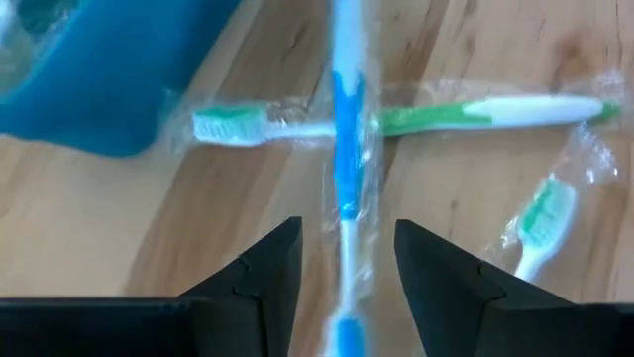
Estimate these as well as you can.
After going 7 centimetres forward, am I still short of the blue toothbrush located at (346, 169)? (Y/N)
N
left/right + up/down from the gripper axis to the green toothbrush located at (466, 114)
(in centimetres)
right 5.5 centimetres / up 3.5 centimetres
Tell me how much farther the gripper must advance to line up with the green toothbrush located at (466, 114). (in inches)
1.8 inches
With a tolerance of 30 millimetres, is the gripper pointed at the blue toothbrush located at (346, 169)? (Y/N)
Y
